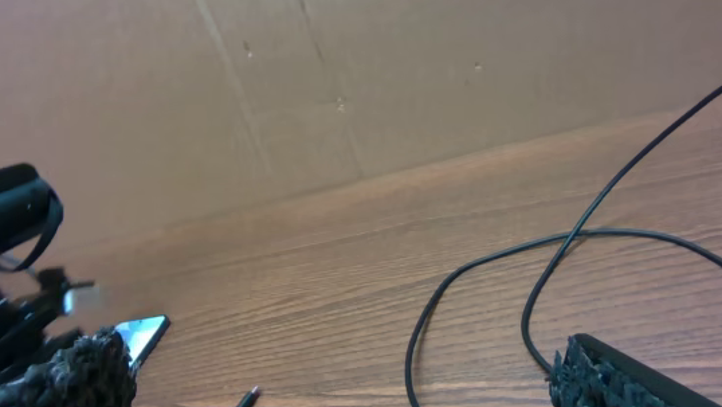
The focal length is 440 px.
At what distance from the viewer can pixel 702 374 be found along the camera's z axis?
0.25 meters

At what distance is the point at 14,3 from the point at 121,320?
0.50 m

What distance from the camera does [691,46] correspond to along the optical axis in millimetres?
496

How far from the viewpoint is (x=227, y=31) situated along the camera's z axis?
58.6 centimetres

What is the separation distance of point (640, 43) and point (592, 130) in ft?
0.36

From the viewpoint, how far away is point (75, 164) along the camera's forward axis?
738 millimetres

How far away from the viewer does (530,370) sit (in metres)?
0.29

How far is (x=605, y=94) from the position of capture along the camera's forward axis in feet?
1.76

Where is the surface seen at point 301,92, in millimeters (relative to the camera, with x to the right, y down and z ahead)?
(-84, -157, 608)

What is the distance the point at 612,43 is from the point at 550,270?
0.32m

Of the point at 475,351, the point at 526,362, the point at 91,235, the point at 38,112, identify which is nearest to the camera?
the point at 526,362

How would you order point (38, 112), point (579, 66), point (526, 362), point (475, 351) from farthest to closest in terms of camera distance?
point (38, 112), point (579, 66), point (475, 351), point (526, 362)

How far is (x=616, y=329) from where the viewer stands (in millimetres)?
293

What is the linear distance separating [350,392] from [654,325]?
0.21 metres

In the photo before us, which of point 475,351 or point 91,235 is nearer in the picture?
point 475,351

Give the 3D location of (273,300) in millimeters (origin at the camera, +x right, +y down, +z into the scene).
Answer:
(-92, 101, 455)

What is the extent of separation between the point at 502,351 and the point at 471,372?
27mm

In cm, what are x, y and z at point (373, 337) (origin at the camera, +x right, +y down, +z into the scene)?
(1.0, 11.0, 36.0)

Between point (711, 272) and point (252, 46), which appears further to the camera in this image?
point (252, 46)

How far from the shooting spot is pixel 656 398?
0.224 feet

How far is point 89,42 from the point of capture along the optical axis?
24.69 inches

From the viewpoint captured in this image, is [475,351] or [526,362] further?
[475,351]

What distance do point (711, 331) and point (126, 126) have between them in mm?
749
